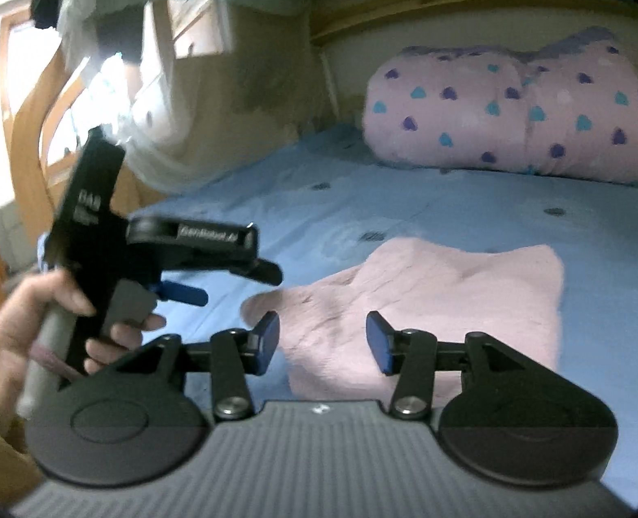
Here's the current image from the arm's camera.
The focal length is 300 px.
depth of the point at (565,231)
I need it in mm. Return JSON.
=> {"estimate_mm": 375}
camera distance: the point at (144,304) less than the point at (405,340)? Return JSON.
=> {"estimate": false}
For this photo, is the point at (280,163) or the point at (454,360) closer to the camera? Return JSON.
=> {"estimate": "point at (454,360)"}
